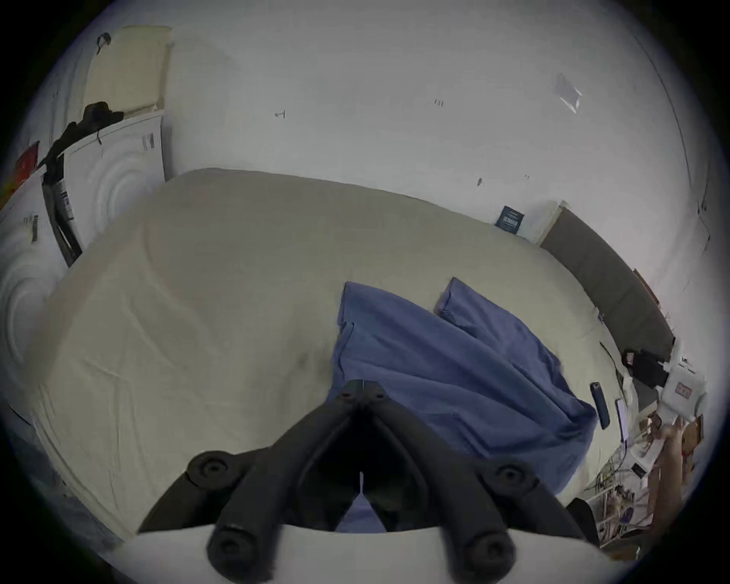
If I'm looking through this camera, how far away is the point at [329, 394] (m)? The distance between the lens and the point at [329, 394] is 0.249 metres.
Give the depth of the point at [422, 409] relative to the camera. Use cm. The range from the camera to the point at [422, 409] is 24.9 centimetres.
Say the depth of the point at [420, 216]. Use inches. The point at [420, 216] is at a depth of 29.1 inches.
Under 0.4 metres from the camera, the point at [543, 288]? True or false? false
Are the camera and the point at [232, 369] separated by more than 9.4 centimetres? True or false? true
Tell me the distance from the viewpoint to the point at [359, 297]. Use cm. The distance from the camera to the point at [359, 297] is 35.1 centimetres.
